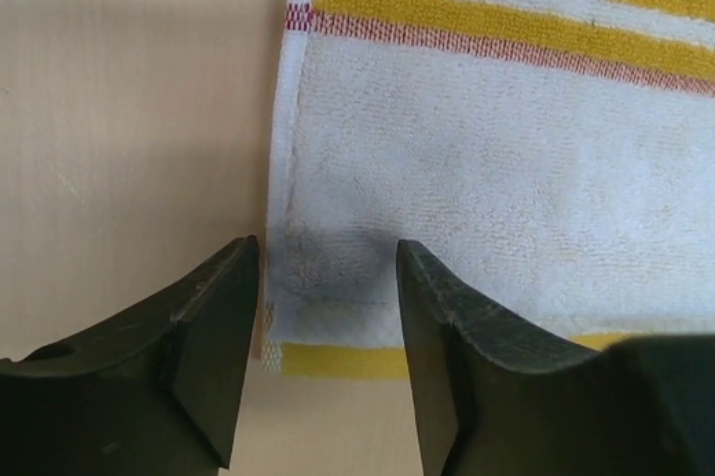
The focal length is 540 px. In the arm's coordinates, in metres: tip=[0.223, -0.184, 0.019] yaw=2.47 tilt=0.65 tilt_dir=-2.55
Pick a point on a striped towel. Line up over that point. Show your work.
Striped towel: pixel (531, 66)
Spot straight below the gripper: (323, 245)
Error right in the image ≈ 0.059 m
Error up in the image ≈ 0.048 m
Image right, in the arm's axes = (cos(yaw), sin(yaw)) = (cos(2.47), sin(2.47)) = (-0.783, 0.622)
Image up, in the arm's axes = (-sin(yaw), cos(yaw)) = (-0.622, -0.783)
Move = error right * image right + error up * image up = 0.059 * (-0.783, 0.622) + 0.048 * (-0.622, -0.783) = (-0.076, -0.001) m
Goal = tip + move = (0.223, -0.184) + (-0.076, -0.001) = (0.147, -0.185) m
Distance to move = sqrt((-0.076)^2 + (-0.001)^2) = 0.076 m
Lined up to begin with (within 0.02 m)? 0.076 >= 0.02, so no
